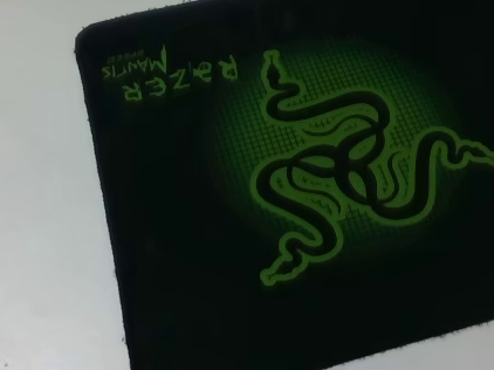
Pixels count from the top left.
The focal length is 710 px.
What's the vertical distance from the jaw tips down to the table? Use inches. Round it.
9 inches.
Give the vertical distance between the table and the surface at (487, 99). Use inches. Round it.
0 inches.
